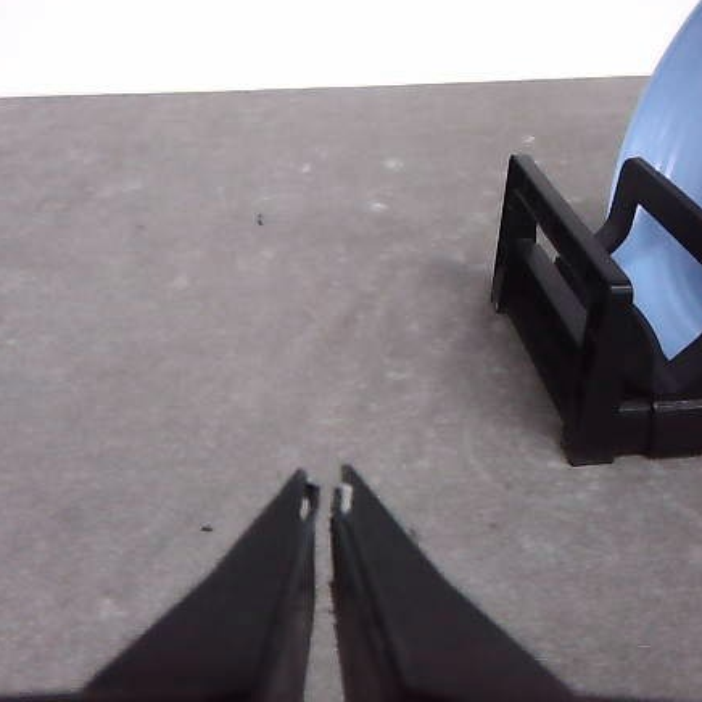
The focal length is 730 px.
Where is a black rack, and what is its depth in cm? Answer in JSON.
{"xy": [627, 400], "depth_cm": 27.9}
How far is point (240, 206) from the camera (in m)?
0.48
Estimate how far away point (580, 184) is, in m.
0.49
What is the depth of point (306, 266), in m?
0.41
